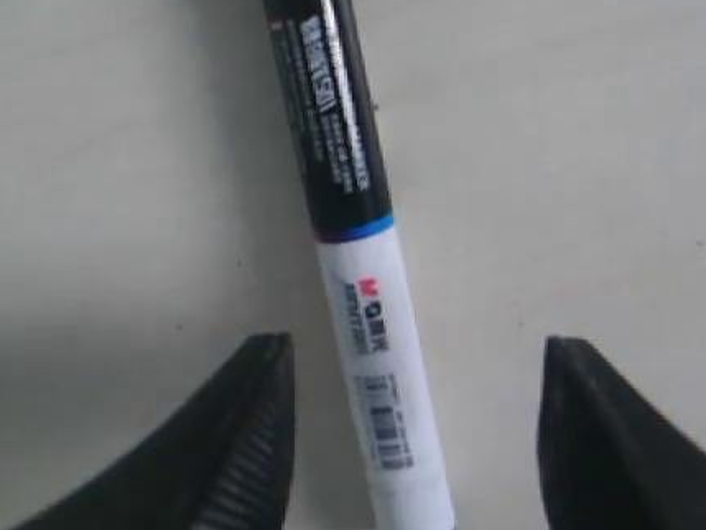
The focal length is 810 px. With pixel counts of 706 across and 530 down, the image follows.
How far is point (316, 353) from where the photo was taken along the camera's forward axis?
0.163 metres

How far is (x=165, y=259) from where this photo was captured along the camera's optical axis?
159mm

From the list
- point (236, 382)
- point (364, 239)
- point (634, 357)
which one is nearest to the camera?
point (236, 382)

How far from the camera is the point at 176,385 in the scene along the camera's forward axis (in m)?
0.168

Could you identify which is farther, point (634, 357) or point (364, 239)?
point (634, 357)

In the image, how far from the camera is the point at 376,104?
144 millimetres

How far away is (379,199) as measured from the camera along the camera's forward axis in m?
0.135

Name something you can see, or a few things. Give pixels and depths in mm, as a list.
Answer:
- marker (336, 152): 131 mm

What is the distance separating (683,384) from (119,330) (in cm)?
11.1

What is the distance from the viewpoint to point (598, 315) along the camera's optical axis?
155 millimetres

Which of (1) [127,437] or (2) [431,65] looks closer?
(2) [431,65]

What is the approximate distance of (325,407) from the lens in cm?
16.7

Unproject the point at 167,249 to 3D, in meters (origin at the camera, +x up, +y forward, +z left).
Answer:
(0.003, 0.158, 0.035)

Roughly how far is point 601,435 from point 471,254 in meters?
0.065

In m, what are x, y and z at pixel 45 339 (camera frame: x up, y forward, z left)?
(-0.014, 0.167, 0.060)

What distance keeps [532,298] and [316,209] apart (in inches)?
1.85

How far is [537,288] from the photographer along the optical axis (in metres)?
0.154
